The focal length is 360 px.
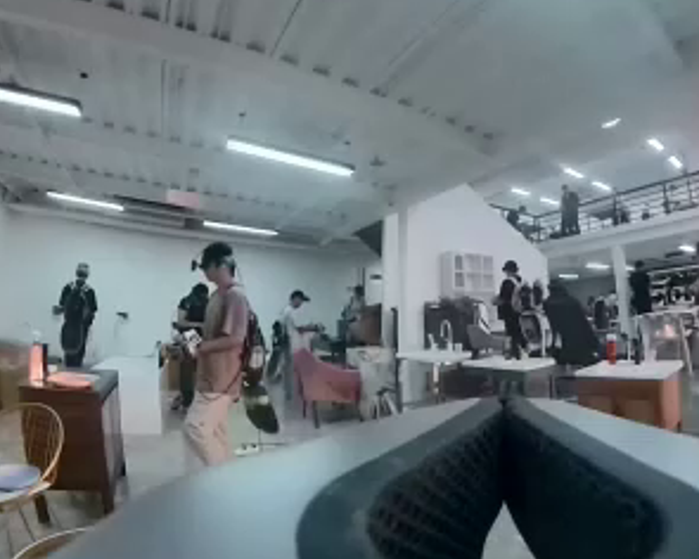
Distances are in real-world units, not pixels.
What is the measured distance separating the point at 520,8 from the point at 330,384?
15.056 feet

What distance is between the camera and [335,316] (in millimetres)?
6968

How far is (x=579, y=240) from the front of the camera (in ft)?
20.16

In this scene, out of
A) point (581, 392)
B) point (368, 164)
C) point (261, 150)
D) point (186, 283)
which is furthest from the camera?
point (186, 283)

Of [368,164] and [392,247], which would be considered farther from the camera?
[392,247]

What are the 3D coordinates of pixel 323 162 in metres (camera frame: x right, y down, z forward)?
(-0.261, -1.008, 3.186)

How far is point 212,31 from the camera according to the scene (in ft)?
6.86

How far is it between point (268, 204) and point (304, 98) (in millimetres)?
3236

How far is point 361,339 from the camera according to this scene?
5.91 meters

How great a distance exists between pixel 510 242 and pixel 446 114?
176.74 inches

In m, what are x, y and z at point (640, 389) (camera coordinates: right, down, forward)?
(1.677, 0.762, 1.687)

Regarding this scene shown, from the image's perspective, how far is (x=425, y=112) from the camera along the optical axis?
2.90 m

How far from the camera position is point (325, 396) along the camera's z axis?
4910mm

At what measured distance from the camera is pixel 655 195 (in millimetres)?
5406

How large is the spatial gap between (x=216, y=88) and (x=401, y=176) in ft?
8.03

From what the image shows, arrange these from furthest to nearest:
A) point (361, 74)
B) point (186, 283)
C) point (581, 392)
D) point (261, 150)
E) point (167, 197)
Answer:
point (186, 283) → point (167, 197) → point (261, 150) → point (361, 74) → point (581, 392)

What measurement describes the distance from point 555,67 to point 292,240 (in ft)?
17.66

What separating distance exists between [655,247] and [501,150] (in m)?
4.96

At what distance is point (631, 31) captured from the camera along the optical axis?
1442 mm

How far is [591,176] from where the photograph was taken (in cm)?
567.6

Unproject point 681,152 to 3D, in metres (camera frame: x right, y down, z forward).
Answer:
(6.953, -2.688, 5.183)

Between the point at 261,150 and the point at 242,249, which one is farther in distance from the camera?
the point at 242,249

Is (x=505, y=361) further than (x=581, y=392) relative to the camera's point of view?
Yes
